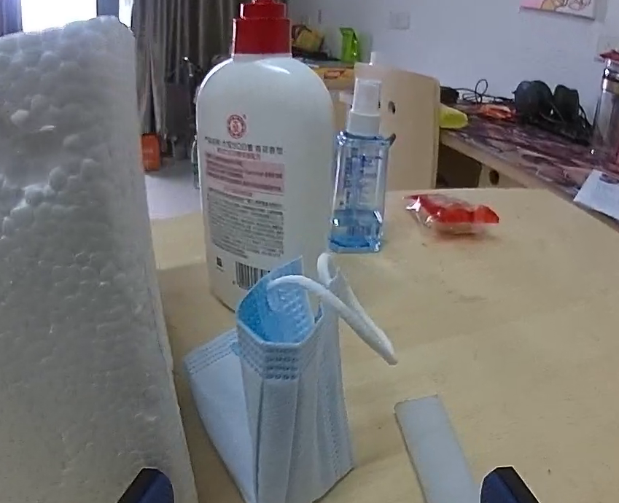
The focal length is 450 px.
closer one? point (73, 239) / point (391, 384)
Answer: Point (73, 239)
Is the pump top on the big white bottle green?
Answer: No, the pump top is red.
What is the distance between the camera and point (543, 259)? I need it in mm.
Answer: 355 millimetres
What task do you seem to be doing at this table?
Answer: Handling a face mask
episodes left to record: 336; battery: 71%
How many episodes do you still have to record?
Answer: I still have 336 episodes to record.
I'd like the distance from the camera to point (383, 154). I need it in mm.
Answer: 312 millimetres
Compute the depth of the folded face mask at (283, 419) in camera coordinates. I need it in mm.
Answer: 113 millimetres
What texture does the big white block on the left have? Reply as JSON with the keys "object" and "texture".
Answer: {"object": "white foam block", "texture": "bumpy, beaded"}
